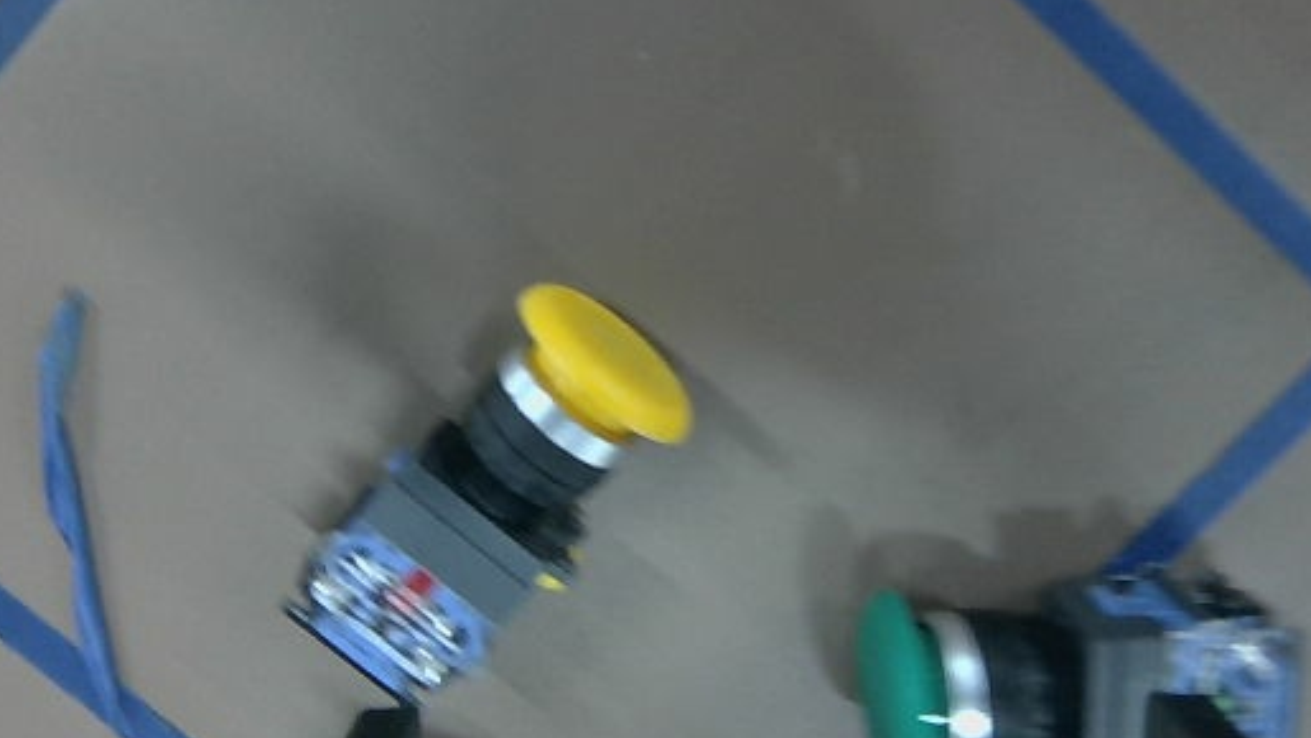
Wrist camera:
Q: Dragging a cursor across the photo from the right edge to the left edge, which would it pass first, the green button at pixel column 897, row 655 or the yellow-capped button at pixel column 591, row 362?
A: the green button
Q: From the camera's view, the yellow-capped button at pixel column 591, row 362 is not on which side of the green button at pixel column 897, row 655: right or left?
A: right
